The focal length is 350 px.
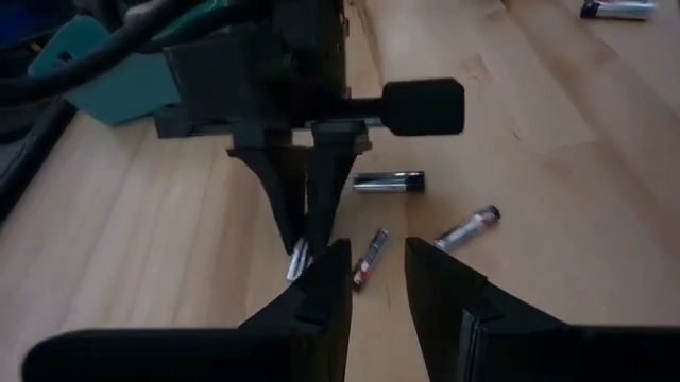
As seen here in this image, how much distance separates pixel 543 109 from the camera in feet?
0.826

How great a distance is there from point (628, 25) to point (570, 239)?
0.714ft

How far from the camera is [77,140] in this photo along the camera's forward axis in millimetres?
396

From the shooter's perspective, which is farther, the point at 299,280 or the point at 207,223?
the point at 207,223

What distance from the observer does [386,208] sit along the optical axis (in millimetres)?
235

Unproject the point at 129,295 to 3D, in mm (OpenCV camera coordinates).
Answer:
(-153, 73, 245)

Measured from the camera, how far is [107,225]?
29.6cm

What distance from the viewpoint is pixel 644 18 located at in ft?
0.921

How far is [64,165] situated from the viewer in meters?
0.371

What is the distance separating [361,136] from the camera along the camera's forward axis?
0.645ft

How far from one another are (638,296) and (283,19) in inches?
8.56

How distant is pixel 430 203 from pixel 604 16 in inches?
9.39

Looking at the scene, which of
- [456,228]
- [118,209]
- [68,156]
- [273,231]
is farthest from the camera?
[68,156]

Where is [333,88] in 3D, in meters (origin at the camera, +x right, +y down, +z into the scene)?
(-0.005, -0.059, 0.192)

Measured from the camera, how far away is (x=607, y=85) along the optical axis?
9.89 inches

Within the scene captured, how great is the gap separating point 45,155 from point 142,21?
1.198 feet

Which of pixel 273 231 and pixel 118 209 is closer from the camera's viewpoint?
pixel 273 231

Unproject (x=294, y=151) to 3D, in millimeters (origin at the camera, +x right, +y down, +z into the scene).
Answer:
(-31, -29, 229)

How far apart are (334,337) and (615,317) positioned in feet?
0.558

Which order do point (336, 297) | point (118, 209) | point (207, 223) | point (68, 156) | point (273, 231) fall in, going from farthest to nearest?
point (68, 156) → point (118, 209) → point (207, 223) → point (273, 231) → point (336, 297)

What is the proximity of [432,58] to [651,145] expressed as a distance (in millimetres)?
182

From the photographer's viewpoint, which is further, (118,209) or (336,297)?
(118,209)

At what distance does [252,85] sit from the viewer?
0.453ft
